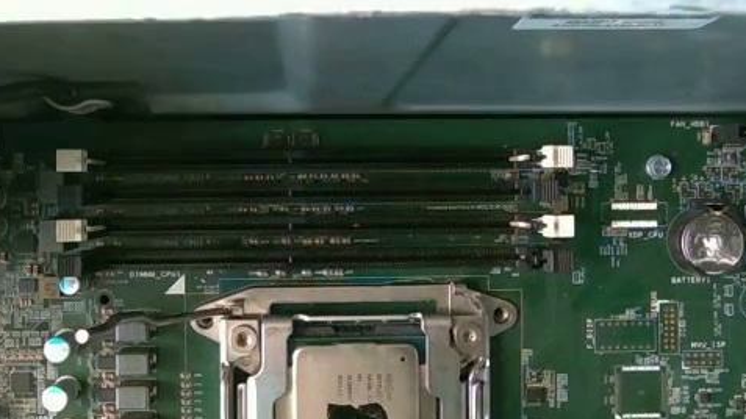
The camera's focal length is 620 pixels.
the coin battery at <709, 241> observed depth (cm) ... 19.3
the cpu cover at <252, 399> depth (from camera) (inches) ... 7.4
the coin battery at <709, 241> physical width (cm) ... 2.3
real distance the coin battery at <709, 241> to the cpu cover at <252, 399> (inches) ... 5.9
